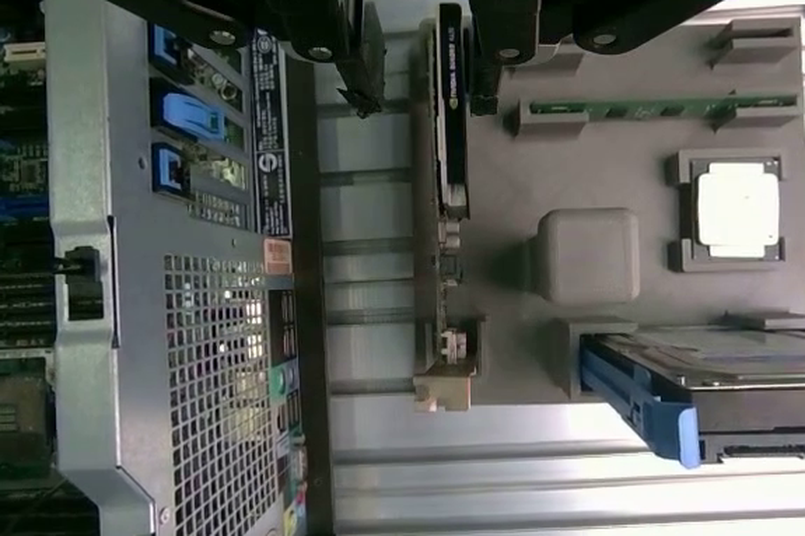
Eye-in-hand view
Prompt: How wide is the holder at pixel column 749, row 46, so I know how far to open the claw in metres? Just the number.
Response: 0.025

